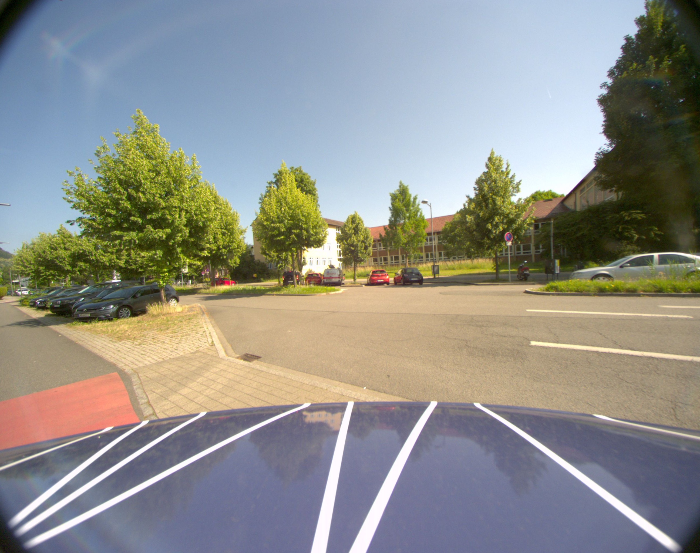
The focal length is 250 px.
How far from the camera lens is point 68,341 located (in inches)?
298

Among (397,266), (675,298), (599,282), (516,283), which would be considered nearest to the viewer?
(675,298)

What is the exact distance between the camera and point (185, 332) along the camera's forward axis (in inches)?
299

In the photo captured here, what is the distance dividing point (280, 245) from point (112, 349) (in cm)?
1136

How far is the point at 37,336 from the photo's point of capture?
8.50 metres

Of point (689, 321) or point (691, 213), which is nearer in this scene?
point (689, 321)

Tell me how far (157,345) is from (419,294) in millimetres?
10434

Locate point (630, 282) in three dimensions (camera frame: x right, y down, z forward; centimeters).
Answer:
(1142, 14, 1004)

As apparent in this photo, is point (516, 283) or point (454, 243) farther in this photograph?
point (454, 243)

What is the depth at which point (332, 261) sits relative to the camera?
6046cm

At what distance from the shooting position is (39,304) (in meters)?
18.1

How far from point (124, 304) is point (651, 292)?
20.0m

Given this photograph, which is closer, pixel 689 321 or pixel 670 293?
pixel 689 321

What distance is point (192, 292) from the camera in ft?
78.1

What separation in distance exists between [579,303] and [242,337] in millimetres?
10426

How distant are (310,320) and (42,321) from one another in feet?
47.8

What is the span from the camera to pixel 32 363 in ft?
18.2

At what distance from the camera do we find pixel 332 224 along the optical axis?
60.8 meters

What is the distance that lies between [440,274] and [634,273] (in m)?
17.4

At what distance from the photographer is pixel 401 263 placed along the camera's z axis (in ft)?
190

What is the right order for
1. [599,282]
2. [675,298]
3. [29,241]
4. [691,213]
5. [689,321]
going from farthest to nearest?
[29,241]
[691,213]
[599,282]
[675,298]
[689,321]

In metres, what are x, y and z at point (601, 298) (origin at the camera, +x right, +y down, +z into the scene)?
(8.46, 0.65, 8.33)

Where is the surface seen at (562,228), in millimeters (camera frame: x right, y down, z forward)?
(22292, -5370, 25920)
